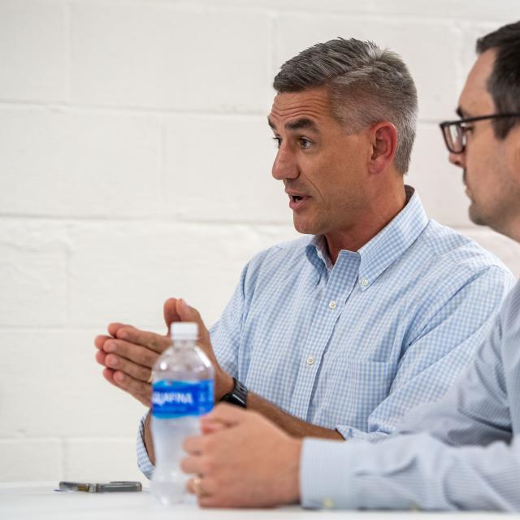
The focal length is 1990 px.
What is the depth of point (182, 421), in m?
2.802
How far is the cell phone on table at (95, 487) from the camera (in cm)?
292.1
